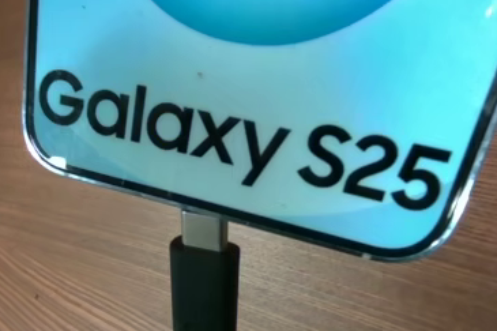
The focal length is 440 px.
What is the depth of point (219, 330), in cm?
9.0
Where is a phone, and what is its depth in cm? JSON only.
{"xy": [282, 105], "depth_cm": 6.2}
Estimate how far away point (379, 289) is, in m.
0.28
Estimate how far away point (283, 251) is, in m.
0.32
